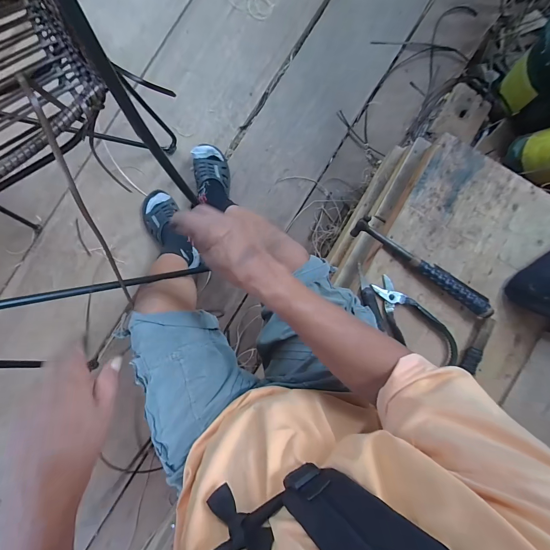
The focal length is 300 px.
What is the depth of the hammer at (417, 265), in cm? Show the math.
Edges: (355, 224), (493, 311)
Real size across the view ~ 32.0 cm
Size in pixels = sqrt((493 - 355)**2 + (311 - 224)**2) = 163 px
Depth = focal length * real size / size in pixels = 300 * 32.0 / 163 = 58.9 cm
